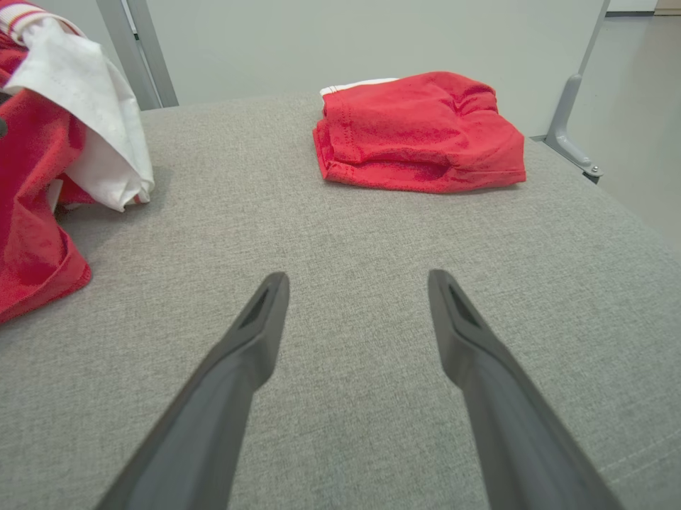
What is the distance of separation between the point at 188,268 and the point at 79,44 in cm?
15.0

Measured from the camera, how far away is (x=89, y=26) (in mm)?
580

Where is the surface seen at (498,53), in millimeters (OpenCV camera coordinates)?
(362, -463, 788)

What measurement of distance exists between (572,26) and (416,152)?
84.2 cm

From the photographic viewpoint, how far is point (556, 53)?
2.683 ft

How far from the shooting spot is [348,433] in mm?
156

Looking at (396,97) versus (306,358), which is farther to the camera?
(396,97)

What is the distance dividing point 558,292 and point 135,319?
0.787 ft

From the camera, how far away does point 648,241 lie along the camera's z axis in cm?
23.9

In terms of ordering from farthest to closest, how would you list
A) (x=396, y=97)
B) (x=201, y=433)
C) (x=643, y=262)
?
(x=396, y=97)
(x=643, y=262)
(x=201, y=433)

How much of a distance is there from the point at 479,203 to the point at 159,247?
0.730 ft

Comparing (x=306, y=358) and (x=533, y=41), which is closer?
(x=306, y=358)

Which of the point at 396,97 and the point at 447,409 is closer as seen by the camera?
the point at 447,409

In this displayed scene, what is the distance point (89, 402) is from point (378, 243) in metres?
0.173

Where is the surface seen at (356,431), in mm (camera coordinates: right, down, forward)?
(7, 79, 157)

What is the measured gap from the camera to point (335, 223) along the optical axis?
0.239 meters

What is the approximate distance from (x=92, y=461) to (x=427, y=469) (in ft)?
0.468

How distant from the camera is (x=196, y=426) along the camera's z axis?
0.063m

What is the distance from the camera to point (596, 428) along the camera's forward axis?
15.9 centimetres

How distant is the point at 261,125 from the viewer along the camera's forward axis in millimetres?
350

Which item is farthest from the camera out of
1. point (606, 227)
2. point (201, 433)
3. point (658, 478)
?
point (606, 227)

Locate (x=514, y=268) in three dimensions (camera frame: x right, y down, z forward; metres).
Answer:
(0.107, 0.008, 0.215)

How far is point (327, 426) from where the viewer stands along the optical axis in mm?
158
